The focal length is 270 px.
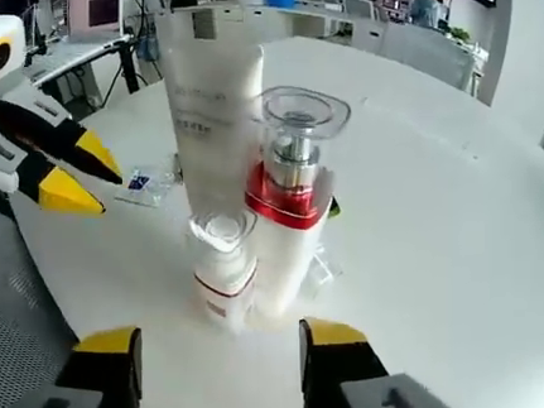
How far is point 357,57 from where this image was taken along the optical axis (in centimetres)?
78.8

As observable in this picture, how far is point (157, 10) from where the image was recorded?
8.780ft

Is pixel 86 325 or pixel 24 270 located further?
pixel 24 270

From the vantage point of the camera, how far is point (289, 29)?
7.786 ft

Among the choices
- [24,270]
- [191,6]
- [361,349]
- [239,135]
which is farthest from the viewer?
[191,6]

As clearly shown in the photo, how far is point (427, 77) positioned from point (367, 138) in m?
0.646

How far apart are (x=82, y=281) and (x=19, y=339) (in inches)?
3.90

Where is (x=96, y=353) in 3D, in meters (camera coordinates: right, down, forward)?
(-0.060, 0.055, 0.069)

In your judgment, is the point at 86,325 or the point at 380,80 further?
the point at 380,80

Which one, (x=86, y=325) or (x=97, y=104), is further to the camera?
(x=97, y=104)

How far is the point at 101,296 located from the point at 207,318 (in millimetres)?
102

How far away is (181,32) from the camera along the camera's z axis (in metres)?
2.867

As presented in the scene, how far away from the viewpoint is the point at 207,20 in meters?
2.983

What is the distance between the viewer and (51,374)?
0.430 feet

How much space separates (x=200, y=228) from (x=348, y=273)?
168 mm

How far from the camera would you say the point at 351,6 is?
99.51 inches

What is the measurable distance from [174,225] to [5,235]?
0.249m

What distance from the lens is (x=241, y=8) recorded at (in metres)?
2.205

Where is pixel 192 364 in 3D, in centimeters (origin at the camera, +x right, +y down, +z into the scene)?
(-5.5, 12.1, 16.7)

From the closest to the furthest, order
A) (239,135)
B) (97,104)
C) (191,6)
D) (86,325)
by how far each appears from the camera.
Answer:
(239,135) < (86,325) < (97,104) < (191,6)

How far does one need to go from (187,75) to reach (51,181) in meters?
0.112

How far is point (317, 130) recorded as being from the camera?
9.3cm

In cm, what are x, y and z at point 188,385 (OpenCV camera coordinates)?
(-5.5, 13.4, 15.5)
